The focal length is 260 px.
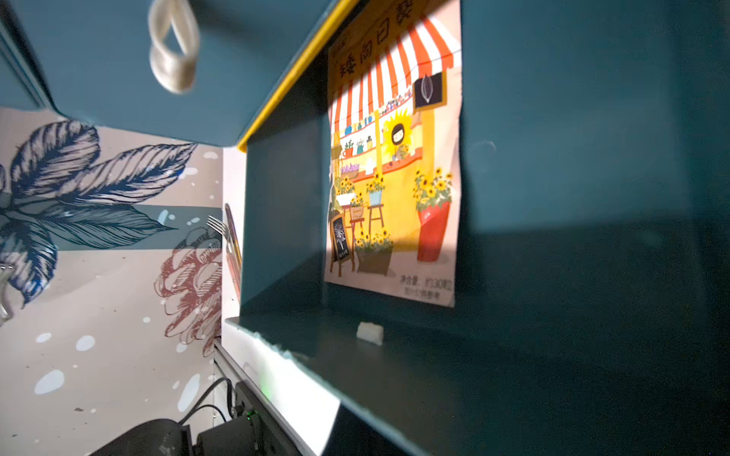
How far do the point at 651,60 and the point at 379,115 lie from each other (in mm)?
105

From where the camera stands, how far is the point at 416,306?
12.5 cm

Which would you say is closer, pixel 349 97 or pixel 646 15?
pixel 646 15

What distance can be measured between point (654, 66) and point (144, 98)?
17.0 centimetres

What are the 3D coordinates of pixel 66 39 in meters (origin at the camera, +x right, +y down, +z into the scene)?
(-0.087, -0.051, 0.074)

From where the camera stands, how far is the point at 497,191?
10.3cm

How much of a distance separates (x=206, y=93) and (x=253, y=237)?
0.077 metres

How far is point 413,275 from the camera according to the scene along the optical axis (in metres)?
0.124

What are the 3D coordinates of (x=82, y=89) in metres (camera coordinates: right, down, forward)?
(-0.102, -0.046, 0.092)

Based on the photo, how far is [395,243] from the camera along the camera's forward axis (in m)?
0.132

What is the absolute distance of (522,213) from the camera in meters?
0.096

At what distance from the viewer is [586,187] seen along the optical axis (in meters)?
0.082

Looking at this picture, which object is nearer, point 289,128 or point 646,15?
point 646,15

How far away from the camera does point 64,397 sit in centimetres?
43.3

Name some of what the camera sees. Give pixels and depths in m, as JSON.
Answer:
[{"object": "orange seed bag", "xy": [394, 178], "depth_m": 0.138}]

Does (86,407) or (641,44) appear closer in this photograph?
(641,44)

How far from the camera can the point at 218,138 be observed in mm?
148

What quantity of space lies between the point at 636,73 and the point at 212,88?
14.4cm
